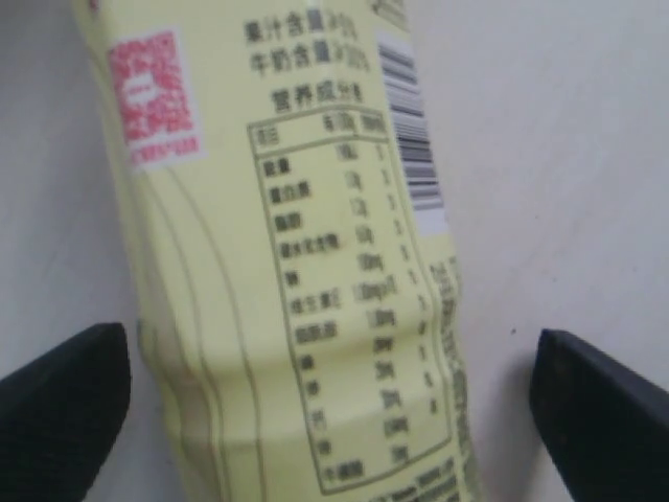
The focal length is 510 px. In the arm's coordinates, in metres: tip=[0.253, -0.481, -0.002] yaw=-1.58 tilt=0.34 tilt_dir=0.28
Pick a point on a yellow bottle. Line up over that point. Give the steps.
Yellow bottle: at (281, 263)
Spot straight below the gripper: (339, 364)
Error right in the picture ≈ -0.004 m
Error up in the picture ≈ 0.028 m
Picture right, in the arm's axes = (cos(yaw), sin(yaw)) = (cos(-1.58), sin(-1.58)) = (-0.009, -1.000)
Picture up, in the arm's axes = (-sin(yaw), cos(yaw)) = (1.000, -0.009)
Move = error right × picture right + error up × picture up = -0.004 × (-0.009, -1.000) + 0.028 × (1.000, -0.009) = (0.028, 0.004) m
Goal = tip + move = (0.253, -0.481) + (0.028, 0.004) = (0.281, -0.477) m
Length of the move = √(0.028² + 0.004²) = 0.028 m
Lined up already (within 0.02 m)? 0.028 ≥ 0.02, so no
